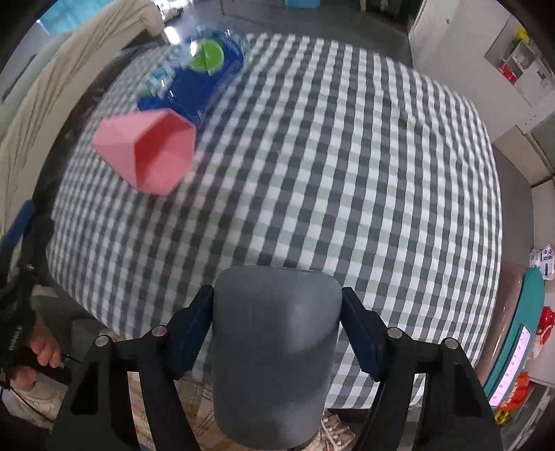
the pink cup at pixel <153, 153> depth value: 167 mm
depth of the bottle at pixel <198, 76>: 127 mm
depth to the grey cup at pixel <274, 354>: 82 mm
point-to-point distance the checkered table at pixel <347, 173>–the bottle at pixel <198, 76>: 146 mm
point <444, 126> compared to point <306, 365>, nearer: point <306, 365>
